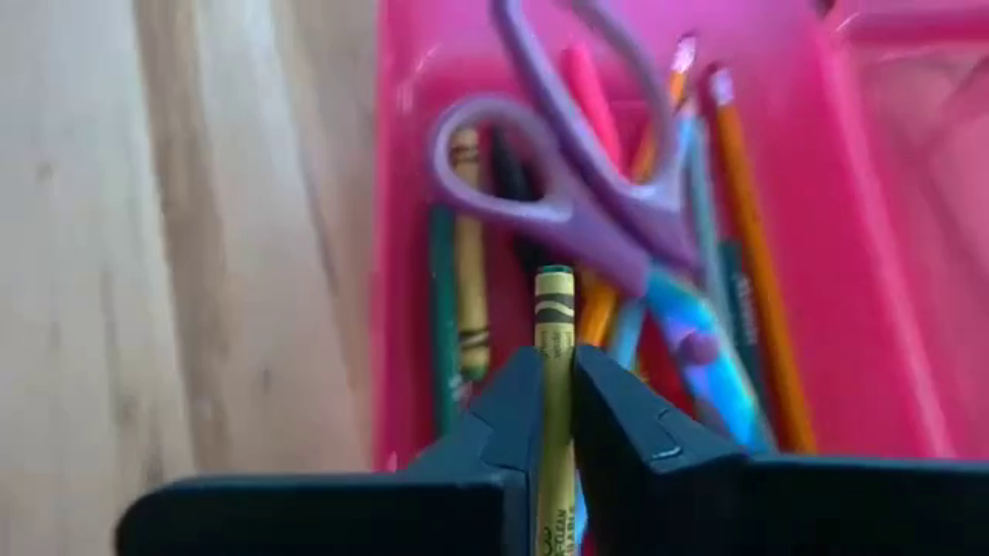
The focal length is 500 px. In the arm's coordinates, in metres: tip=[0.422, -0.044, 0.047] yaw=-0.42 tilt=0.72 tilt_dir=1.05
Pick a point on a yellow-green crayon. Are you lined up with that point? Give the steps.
Yellow-green crayon: at (555, 371)
Spot straight below the gripper: (523, 394)
Error right in the image ≈ -0.002 m
Error up in the image ≈ -0.004 m
Image right, in the arm's axes = (cos(yaw), sin(yaw)) = (cos(-0.42), sin(-0.42)) = (0.913, -0.408)
Image up, in the arm's axes = (-sin(yaw), cos(yaw)) = (0.408, 0.913)
Move = error right * image right + error up * image up = -0.002 * (0.913, -0.408) + (-0.004) * (0.408, 0.913) = (-0.003, -0.003) m
Target = tip + move = (0.422, -0.044) + (-0.003, -0.003) = (0.419, -0.047) m
Distance to move = sqrt((-0.003)^2 + (-0.003)^2) = 0.004 m
Lined up (within 0.02 m)? 0.004 < 0.02, so yes
